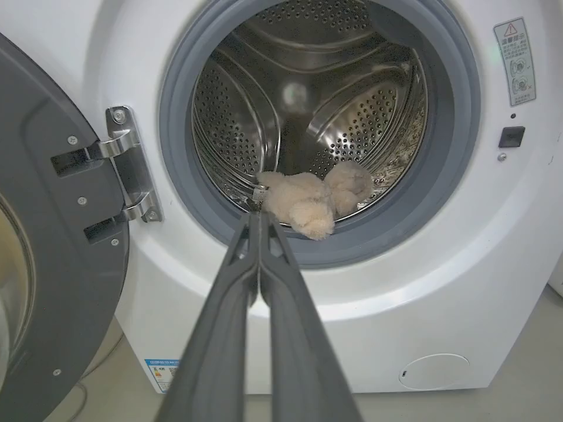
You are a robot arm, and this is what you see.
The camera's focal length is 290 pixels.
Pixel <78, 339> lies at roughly 301 millimeters from the camera.
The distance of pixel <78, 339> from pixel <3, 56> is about 280 millimeters.
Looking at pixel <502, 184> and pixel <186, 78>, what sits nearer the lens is pixel <186, 78>.
